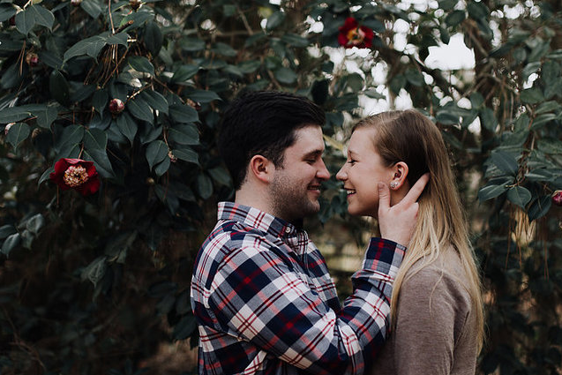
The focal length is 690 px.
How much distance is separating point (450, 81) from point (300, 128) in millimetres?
1466

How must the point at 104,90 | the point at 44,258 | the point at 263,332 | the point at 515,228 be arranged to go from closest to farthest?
the point at 263,332 → the point at 104,90 → the point at 515,228 → the point at 44,258

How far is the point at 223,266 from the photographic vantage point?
1427 millimetres

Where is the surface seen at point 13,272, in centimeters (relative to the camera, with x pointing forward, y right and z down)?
(325, -126, 40)

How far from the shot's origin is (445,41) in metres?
2.48

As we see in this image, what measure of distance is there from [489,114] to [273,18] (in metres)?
0.83

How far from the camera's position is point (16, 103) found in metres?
1.98

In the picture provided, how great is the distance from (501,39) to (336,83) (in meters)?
0.88

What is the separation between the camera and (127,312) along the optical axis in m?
3.17

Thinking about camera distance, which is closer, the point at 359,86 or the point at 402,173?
the point at 402,173

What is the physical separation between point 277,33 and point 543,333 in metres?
1.62

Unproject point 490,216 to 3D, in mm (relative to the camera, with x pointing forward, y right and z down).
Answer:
(2529, 760, 106)

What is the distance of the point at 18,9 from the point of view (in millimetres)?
1914

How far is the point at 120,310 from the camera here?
10.3 ft

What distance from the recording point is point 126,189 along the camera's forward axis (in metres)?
2.22

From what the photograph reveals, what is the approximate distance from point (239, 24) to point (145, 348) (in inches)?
62.4

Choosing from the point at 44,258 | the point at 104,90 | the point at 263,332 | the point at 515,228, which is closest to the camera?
the point at 263,332

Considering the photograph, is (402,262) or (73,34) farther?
(73,34)

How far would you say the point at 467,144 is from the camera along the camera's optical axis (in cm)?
279

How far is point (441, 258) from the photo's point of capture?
58.5 inches

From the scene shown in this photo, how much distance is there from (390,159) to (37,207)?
1.30m

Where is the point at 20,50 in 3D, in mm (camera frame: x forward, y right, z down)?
(2003, -757, -398)

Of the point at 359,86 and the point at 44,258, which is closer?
the point at 359,86
